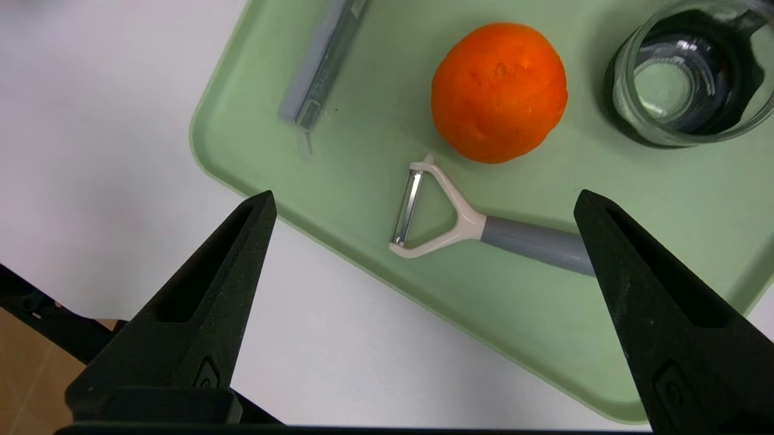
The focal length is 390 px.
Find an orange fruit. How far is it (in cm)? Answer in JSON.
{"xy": [498, 98], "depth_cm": 19.1}
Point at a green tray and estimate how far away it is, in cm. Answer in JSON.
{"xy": [692, 191], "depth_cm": 24.4}
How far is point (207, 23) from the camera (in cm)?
29.3
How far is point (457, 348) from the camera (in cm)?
27.6
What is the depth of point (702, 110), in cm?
23.3
